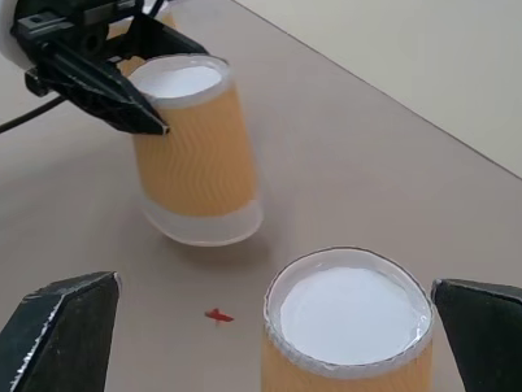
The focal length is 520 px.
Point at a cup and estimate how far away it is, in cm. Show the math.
Position in the image: (347, 317)
Edge pixels: (262, 375), (430, 382)
Apparent span = √((430 - 262)² + (382 - 375)²) = 168 px
True span ≈ 5.6 cm
Distance from the camera = focal length · true span / apparent span = 520 · 5.6 / 168 = 17.3 cm
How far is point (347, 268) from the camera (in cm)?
18.1
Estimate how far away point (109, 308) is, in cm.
9.6
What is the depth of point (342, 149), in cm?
38.3
